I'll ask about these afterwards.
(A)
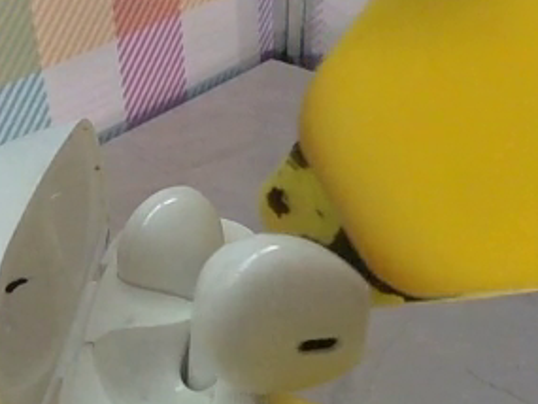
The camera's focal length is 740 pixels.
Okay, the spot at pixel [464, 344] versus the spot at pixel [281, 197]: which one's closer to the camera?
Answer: the spot at pixel [281, 197]
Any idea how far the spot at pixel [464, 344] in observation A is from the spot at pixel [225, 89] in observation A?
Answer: 397 mm
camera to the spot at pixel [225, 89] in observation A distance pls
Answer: 771 mm
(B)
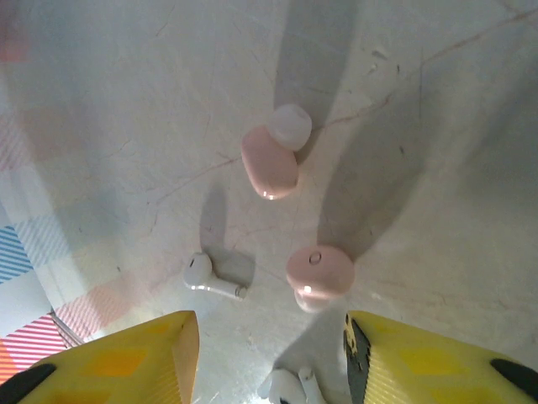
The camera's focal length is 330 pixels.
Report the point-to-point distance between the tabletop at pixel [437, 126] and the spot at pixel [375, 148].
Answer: 15 mm
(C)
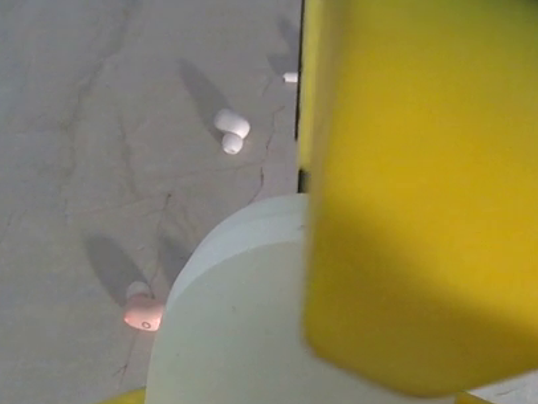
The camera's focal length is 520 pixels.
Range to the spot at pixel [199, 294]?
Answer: 63 mm
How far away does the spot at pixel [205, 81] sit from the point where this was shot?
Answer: 338 mm
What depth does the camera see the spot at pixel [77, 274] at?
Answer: 275 mm
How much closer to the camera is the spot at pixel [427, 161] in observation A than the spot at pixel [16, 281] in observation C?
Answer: 231 mm
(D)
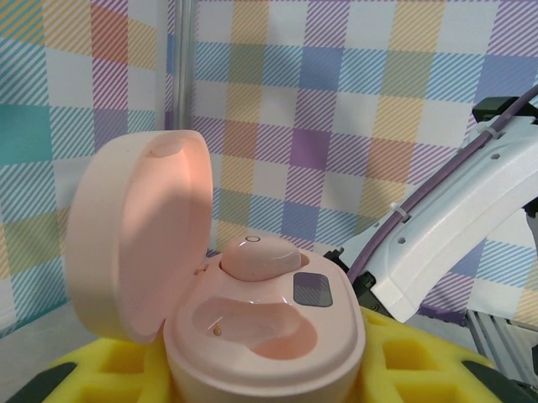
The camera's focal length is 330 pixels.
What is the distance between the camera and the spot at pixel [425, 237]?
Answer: 235 mm
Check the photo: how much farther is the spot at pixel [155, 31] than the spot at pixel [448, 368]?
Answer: 662 mm
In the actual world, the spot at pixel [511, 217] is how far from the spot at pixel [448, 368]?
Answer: 745 mm
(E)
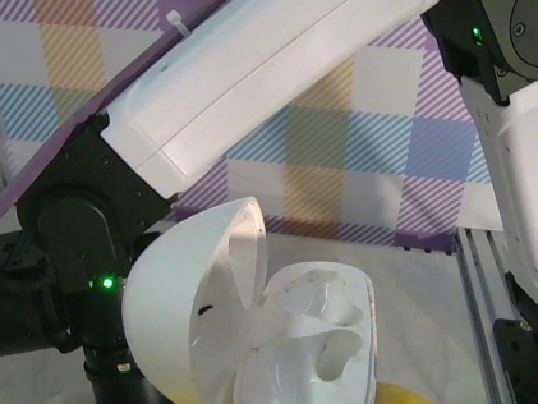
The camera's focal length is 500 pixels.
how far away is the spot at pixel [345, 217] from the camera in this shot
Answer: 767 mm
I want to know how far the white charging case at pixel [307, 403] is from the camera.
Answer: 66 mm
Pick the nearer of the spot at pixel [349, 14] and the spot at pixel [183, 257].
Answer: the spot at pixel [183, 257]
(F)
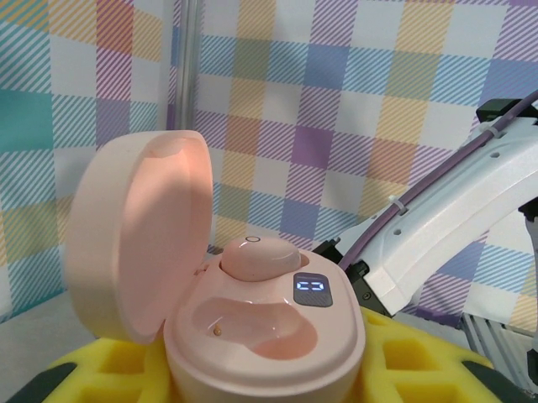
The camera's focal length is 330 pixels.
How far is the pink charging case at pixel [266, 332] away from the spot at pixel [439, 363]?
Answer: 34 mm
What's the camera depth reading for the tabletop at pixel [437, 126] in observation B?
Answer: 72 mm
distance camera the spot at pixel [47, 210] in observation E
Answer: 241 mm
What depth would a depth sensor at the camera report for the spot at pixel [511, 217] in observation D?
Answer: 649 mm
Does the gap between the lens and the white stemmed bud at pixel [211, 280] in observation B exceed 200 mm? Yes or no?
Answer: no
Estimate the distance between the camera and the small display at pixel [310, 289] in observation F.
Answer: 77 mm
